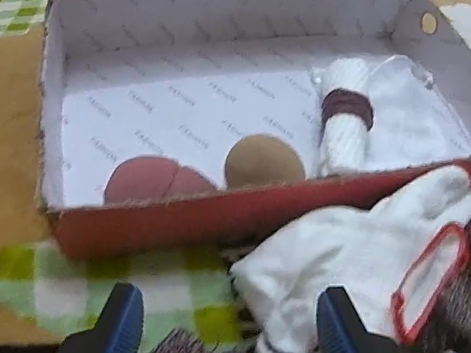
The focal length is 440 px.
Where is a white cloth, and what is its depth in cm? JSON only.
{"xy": [417, 116], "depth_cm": 28.4}
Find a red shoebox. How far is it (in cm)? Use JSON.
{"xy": [174, 227], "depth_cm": 19.7}
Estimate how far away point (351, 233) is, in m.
0.17
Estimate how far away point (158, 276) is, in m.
0.20
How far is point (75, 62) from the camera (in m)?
0.29
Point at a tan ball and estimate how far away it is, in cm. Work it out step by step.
Position in the image: (263, 159)
Edge pixels: (224, 163), (299, 156)
Span in pixels = sqrt((299 - 224)**2 + (163 - 156)**2) = 75 px
Physical span ~ 3.7 cm
Depth = focal length * physical span / span in pixels = 440 * 3.7 / 75 = 21.7 cm
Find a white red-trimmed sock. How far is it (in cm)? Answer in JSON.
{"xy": [345, 260], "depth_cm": 16.4}
